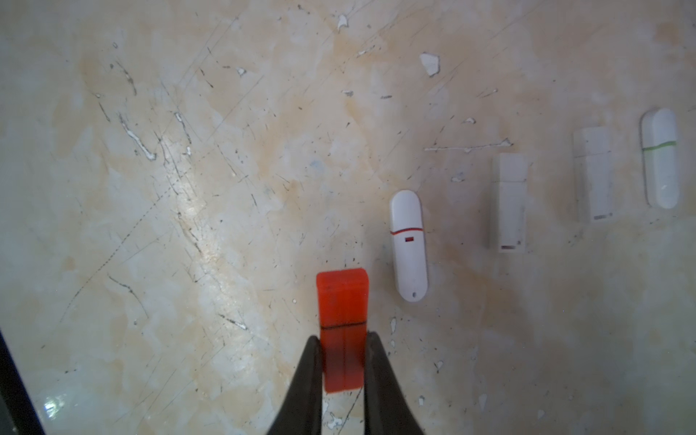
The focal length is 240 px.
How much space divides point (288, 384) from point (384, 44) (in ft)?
0.633

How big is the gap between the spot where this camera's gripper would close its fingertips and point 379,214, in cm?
7.3

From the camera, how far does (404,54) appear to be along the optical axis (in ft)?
0.467

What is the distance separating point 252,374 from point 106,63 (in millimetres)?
174

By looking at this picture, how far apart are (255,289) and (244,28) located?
0.439 feet

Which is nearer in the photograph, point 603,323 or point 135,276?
point 135,276

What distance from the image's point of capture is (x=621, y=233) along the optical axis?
0.165 meters

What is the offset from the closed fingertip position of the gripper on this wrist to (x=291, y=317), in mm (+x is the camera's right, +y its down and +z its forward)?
(-29, 7, 47)

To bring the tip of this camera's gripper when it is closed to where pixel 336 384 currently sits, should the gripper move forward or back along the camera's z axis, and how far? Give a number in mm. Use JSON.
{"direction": "back", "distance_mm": 26}

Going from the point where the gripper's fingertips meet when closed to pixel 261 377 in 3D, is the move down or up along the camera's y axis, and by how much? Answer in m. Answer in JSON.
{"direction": "down", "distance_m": 0.040}

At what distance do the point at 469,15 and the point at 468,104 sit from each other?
0.160ft

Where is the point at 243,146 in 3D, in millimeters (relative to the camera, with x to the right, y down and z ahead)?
(-53, -33, 134)

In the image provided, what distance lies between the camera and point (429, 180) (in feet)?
0.486

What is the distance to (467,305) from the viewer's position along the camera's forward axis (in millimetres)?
155

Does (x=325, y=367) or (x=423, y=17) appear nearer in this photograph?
(x=325, y=367)

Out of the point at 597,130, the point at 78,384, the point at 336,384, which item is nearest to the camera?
the point at 336,384

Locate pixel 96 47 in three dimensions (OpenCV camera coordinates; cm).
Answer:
(-12.4, -7.7, 12.4)

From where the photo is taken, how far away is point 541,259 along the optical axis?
0.159 meters

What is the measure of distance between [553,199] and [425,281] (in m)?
0.101

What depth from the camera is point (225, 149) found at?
133mm

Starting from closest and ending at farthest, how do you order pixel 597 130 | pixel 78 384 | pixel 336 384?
pixel 336 384 < pixel 78 384 < pixel 597 130

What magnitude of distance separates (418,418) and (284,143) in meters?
0.179

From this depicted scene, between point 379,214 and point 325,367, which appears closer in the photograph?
point 325,367

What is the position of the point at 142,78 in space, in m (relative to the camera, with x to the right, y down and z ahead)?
(-0.103, -0.064, 0.127)

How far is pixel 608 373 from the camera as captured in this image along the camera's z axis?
0.556ft

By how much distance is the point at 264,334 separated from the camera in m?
0.140

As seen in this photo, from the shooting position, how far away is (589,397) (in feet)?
0.553
